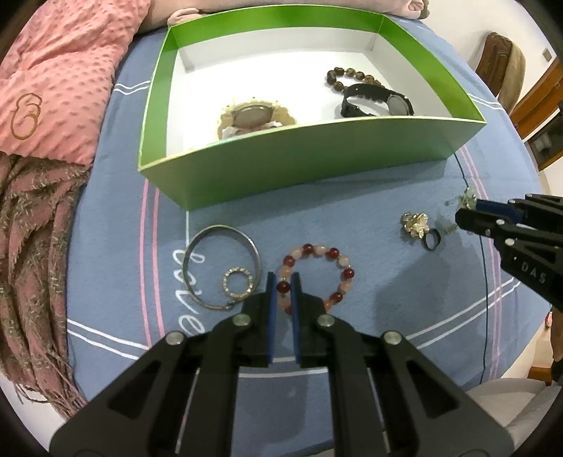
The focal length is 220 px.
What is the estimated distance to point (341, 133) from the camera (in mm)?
107

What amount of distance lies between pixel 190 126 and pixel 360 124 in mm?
154

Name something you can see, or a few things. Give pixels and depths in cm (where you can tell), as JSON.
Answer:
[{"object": "small sparkly ring", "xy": [238, 283]}, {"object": "blue blanket", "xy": [352, 218], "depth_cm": 15.7}, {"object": "green box", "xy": [310, 158], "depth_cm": 12.7}, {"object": "silver bangle", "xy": [222, 267]}, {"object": "pink dotted blanket", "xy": [63, 77]}]

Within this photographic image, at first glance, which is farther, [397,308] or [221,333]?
[397,308]

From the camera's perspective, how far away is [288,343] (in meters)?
0.134

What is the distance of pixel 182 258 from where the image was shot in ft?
0.485

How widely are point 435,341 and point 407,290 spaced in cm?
6.1

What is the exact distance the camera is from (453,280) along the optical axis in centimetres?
14.4

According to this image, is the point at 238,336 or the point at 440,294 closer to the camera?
the point at 238,336

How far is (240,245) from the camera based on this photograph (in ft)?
0.497

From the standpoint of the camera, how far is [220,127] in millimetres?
141

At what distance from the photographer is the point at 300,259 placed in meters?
0.149

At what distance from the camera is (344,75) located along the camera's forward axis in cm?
20.0

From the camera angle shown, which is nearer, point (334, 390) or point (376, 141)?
point (334, 390)

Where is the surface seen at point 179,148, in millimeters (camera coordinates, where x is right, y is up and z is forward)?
(-85, 64, 160)

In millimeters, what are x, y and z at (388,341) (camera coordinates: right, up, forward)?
(38, -41, 60)

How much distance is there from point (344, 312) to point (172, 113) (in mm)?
208

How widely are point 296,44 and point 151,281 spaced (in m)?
0.301
